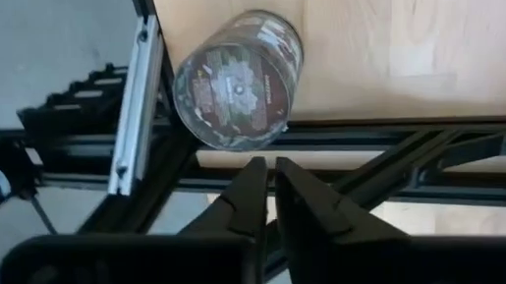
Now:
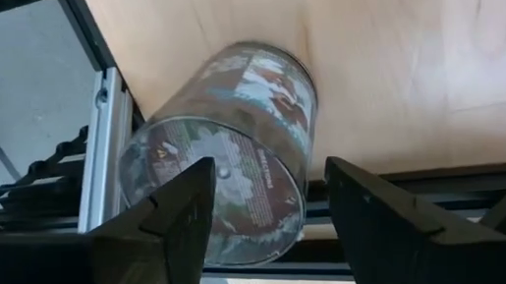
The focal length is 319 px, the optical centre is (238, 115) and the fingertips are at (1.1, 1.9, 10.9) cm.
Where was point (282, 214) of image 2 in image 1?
[273, 121]
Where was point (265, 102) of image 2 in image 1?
[274, 46]
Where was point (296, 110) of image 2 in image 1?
[291, 56]
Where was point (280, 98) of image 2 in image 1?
[283, 46]
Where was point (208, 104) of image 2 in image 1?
[242, 39]
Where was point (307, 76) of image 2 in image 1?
[298, 39]
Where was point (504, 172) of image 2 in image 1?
[415, 123]
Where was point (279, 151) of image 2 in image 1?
[282, 73]
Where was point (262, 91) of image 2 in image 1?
[273, 40]
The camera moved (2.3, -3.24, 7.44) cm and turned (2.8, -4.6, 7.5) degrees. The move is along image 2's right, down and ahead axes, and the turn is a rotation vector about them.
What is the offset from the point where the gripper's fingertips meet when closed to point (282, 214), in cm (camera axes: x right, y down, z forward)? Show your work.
In image 1: (273, 121)
Lens distortion: small
Corrected for the turn = (273, 121) rotated by (-2.8, 4.6, -7.5) degrees = (301, 130)
Disparity in y = 130 - 214 = -84 px
Pixels from centre = 130 - 115 = 15 px
Depth = (focal length * move down - pixels from centre * move ahead) / disparity = (319 * (-3.24) - 15 * 7.44) / (-84) = (-1033.56 - 111.6) / (-84) = -1145.16 / (-84) = 13.6 cm
Right of the camera = (x - centre x) * depth / focal length = (282 - 238) * 13.6 / 319 = 1.9 cm
Down from the camera = (y - centre y) * depth / focal length = (214 - 115) * 13.6 / 319 = 4.2 cm
From the fingertips = (right, down, depth) - fingertips = (1.9, 4.2, 13.6) - (1.1, 1.9, 10.9) = (0.8, 2.3, 2.7) cm
Between the fingers? no
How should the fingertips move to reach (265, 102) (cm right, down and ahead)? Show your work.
In image 1: (274, 46)
Lens distortion: small
Corrected for the turn = (274, 46) rotated by (-2.8, 4.6, -7.5) degrees = (291, 56)
Disparity in y = 56 - 102 = -46 px
Pixels from centre = 56 - 115 = -59 px
Depth = (focal length * move down - pixels from centre * move ahead) / disparity = (319 * (-3.24) - (-59) * 7.44) / (-46) = (-1033.56 - (-438.96)) / (-46) = -594.6 / (-46) = 12.9 cm
Right of the camera = (x - centre x) * depth / focal length = (265 - 238) * 12.9 / 319 = 1.1 cm
Down from the camera = (y - centre y) * depth / focal length = (102 - 115) * 12.9 / 319 = -0.5 cm
From the fingertips = (right, down, depth) - fingertips = (1.1, -0.5, 12.9) - (1.1, 1.9, 10.9) = (0.0, -2.4, 2.0) cm
Between the fingers? no
